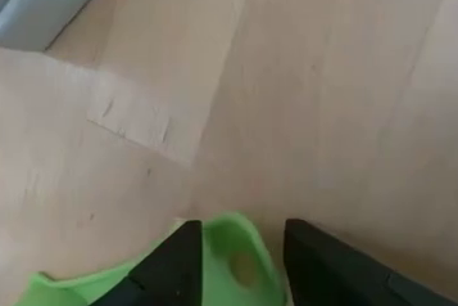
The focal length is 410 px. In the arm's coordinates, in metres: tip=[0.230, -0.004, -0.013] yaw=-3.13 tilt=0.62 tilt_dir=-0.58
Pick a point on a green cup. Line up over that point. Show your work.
Green cup: at (223, 289)
Going straight down, the gripper lands at: (250, 240)
Offset right in the picture ≈ -0.008 m
Offset up in the picture ≈ -0.015 m
Picture right, in the arm's axes = (cos(yaw), sin(yaw)) = (cos(-3.13), sin(-3.13)) = (-1.000, -0.012)
Picture up, in the arm's axes = (-sin(yaw), cos(yaw)) = (0.012, -1.000)
Move = offset right × picture right + offset up × picture up = -0.008 × (-1.000, -0.012) + (-0.015) × (0.012, -1.000) = (0.008, 0.015) m
New position = tip + move = (0.230, -0.004) + (0.008, 0.015) = (0.238, 0.011) m
Length of the move = √(0.008² + 0.015²) = 0.017 m
Lined up before the move (within 0.02 m)? 0.017 < 0.02, so yes
